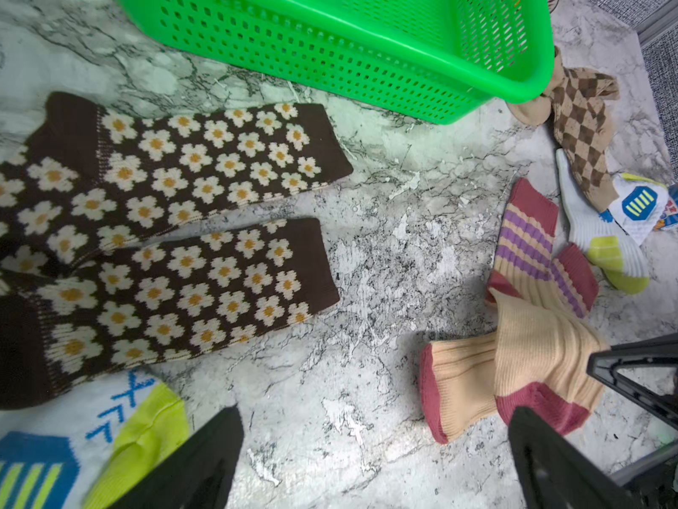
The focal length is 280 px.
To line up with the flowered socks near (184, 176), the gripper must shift left.
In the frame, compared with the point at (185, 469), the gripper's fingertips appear higher.
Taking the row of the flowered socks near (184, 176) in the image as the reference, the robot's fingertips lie below it.
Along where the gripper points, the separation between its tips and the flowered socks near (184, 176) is 14.0 centimeters.
